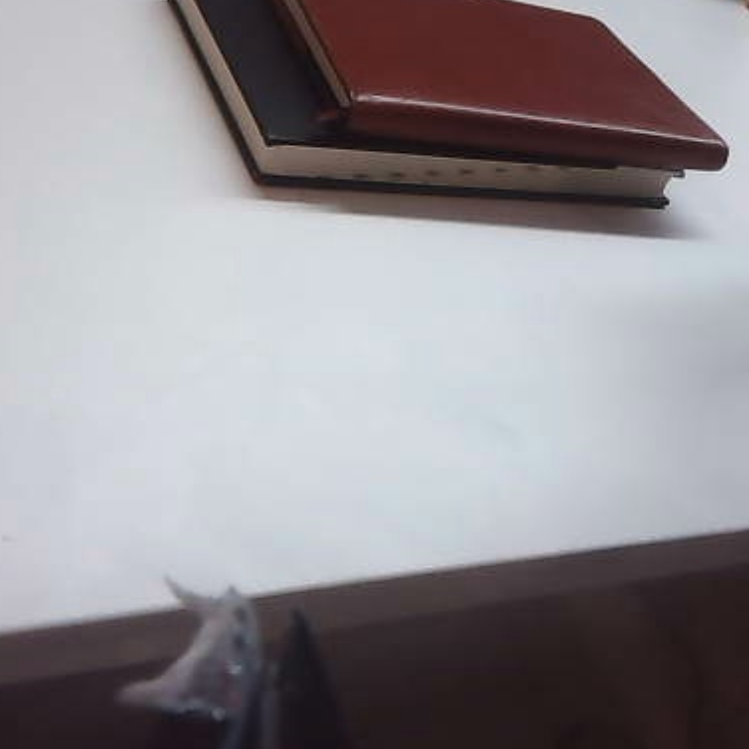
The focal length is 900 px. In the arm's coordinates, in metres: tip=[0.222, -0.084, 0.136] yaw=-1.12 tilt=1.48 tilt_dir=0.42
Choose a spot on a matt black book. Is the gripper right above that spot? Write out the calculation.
Matt black book: pixel (246, 56)
Spot straight below the gripper: below the picture
Offset right in the picture ≈ -0.024 m
Offset up in the picture ≈ 0.338 m
Picture right, in the arm's axes = (cos(yaw), sin(yaw)) = (cos(-1.12), sin(-1.12)) = (0.436, -0.900)
Picture up, in the arm's axes = (-sin(yaw), cos(yaw)) = (0.900, 0.436)
Move = offset right × picture right + offset up × picture up = -0.024 × (0.436, -0.900) + 0.338 × (0.900, 0.436) = (0.294, 0.169) m
Target = tip + move = (0.222, -0.084) + (0.294, 0.169) = (0.516, 0.085) m
Length of the move = √(0.294² + 0.169²) = 0.339 m
Lined up (within 0.02 m)? 0.339 ≥ 0.02, so no
